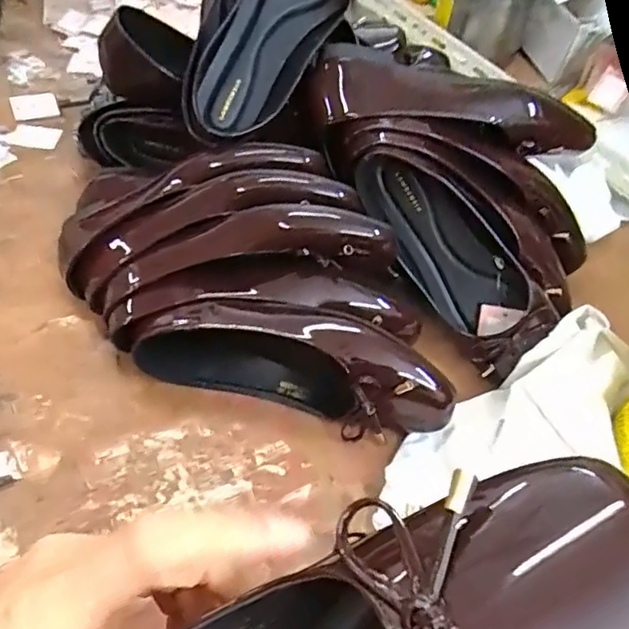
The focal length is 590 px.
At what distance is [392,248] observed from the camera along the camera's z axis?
1.532 ft

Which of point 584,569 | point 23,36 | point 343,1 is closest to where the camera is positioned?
point 584,569

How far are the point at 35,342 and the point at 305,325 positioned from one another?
0.760 ft

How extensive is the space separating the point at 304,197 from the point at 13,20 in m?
0.65

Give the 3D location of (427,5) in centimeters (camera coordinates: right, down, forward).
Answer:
(18.8, -51.5, 98.5)

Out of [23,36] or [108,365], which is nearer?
[108,365]

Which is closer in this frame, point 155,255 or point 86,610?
point 86,610

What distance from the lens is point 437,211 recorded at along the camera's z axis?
0.51 metres

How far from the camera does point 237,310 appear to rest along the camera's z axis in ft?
1.49

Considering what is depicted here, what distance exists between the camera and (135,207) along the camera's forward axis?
1.627 feet

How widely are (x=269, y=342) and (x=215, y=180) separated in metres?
0.14

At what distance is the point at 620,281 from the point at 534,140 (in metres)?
0.19

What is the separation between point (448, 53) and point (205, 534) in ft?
2.54

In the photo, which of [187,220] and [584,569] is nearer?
[584,569]

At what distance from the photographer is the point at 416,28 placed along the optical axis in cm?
79.1

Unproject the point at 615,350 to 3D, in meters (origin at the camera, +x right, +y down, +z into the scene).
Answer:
(0.242, 0.029, 0.477)

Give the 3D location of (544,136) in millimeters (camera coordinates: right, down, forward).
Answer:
(198, -153, 509)

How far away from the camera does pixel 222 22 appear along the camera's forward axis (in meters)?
0.51

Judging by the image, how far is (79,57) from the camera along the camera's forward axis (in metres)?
0.78

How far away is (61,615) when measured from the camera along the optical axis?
0.16m

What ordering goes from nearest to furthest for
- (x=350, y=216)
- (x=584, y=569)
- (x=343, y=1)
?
(x=584, y=569) → (x=350, y=216) → (x=343, y=1)

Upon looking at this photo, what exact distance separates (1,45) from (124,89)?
1.226ft

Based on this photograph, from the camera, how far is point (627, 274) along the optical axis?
60.7cm
